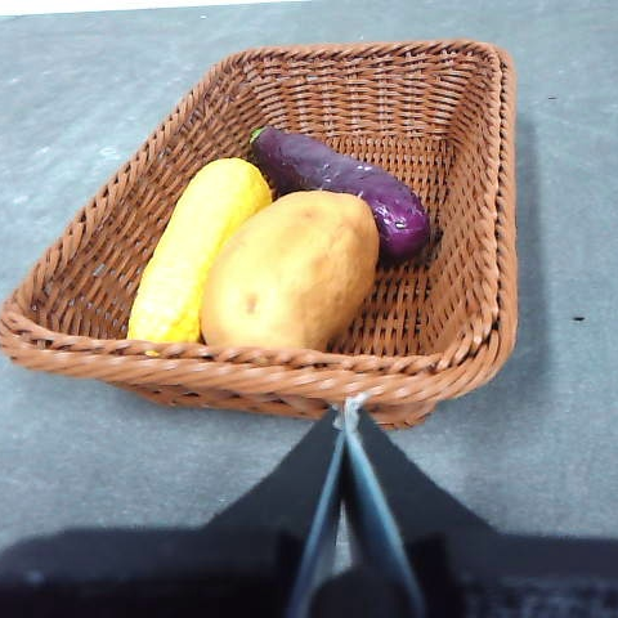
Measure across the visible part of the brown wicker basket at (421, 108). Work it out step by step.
Real span ≈ 18.9 cm
Edge pixels: (61, 237), (514, 232)
Apparent span = sqrt((514 - 61)^2 + (237 - 232)^2) = 453 px
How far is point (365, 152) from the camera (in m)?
0.394
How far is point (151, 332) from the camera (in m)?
0.232
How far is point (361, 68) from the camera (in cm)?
38.4
